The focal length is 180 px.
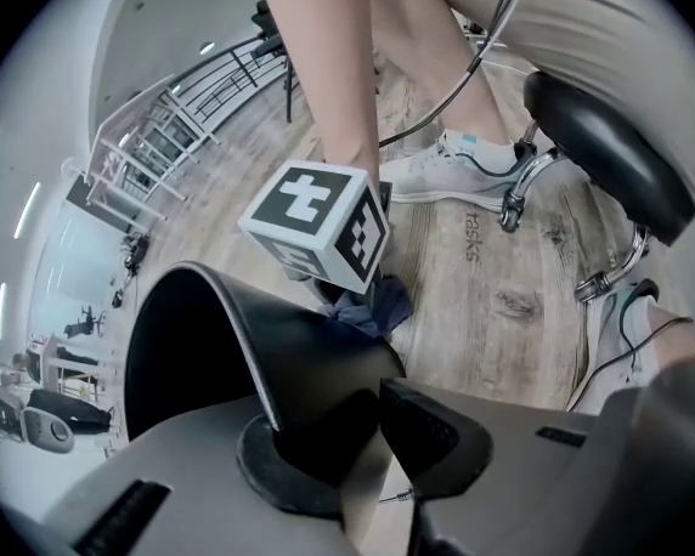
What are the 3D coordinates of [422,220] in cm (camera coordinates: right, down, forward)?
(13.8, -11.0, 32.1)

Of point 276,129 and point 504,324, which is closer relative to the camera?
point 504,324

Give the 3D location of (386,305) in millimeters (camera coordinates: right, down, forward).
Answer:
(54, 38, 246)

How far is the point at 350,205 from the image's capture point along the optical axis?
0.327 feet

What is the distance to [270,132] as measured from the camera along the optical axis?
81.6 centimetres

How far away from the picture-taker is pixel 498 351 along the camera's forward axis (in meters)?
0.201

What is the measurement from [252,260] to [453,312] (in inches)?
18.69

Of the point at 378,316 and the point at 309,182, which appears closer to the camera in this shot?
the point at 309,182

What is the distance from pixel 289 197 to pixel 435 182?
28.4cm

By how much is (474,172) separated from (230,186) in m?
0.916

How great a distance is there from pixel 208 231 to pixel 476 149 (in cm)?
87.6

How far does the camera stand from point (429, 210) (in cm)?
32.2

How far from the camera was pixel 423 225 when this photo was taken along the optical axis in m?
0.317

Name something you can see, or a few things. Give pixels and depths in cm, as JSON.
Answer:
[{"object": "cloth", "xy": [383, 307], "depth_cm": 24.3}]

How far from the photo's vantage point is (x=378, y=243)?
0.460 ft

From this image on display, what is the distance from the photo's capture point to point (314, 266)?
123 mm

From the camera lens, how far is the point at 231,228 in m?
0.571

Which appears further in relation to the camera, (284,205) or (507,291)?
(507,291)
